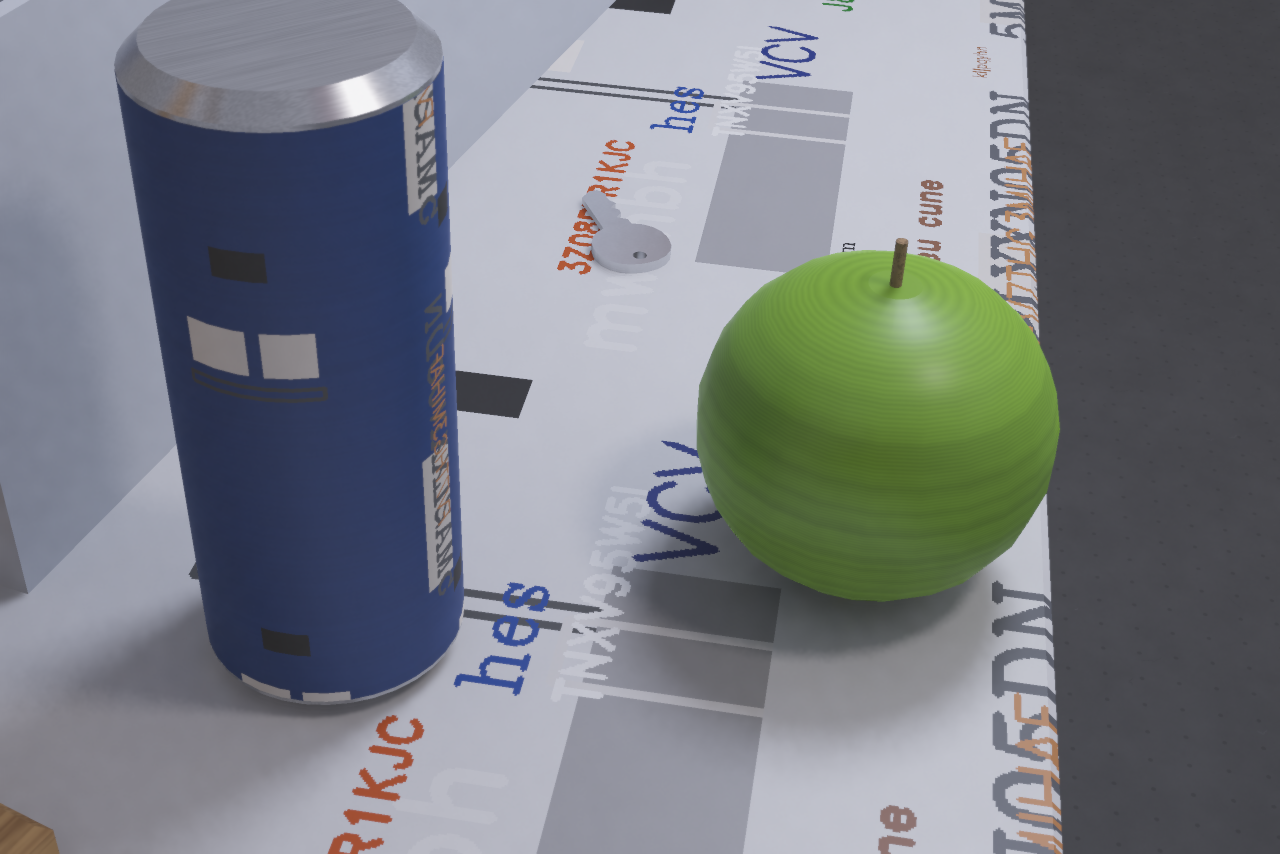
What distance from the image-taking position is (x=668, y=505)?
1.280 feet

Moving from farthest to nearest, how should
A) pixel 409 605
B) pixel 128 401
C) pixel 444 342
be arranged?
1. pixel 128 401
2. pixel 409 605
3. pixel 444 342

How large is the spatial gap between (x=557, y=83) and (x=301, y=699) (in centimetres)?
29.3

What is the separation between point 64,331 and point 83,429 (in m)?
0.025

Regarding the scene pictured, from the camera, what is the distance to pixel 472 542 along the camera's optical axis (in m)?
0.377

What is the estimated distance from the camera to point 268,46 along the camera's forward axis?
0.269 metres

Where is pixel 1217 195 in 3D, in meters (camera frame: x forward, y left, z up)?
(1.787, -0.615, 0.246)

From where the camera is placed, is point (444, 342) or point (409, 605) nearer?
point (444, 342)

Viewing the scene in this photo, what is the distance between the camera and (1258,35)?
6.979 ft

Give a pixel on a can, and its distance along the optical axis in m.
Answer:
[305, 330], 0.278 m

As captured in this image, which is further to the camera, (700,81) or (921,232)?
(700,81)

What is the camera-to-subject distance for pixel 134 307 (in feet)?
1.218

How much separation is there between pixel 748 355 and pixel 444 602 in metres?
0.078

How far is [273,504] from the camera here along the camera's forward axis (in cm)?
30.0

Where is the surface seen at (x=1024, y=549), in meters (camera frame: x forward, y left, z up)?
(0.382, -0.088, -0.028)

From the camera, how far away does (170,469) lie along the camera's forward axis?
1.294ft

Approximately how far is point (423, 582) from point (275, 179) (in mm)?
95

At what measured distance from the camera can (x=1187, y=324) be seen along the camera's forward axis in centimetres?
158.3
